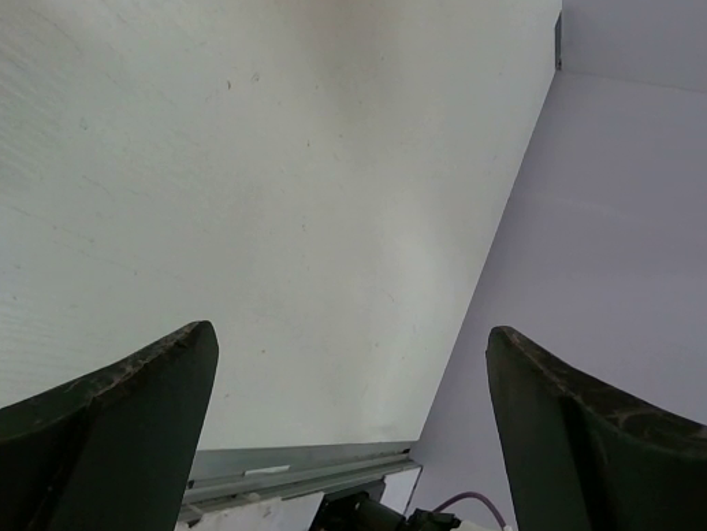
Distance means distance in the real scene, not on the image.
the spot at [66, 97] to the spot at [354, 474] dist - 54.0 cm
depth at the spot at [424, 526] - 56.0 cm
nearer to lens (the spot at [25, 519] / the spot at [185, 523]) - the spot at [25, 519]
the spot at [25, 519]–the spot at [185, 523] distance - 30.4 cm
the spot at [248, 413] camera range - 37.0 cm
the spot at [354, 474] z-depth - 62.8 cm
the spot at [390, 394] z-depth - 63.6 cm
the spot at [66, 97] camera range - 19.6 cm
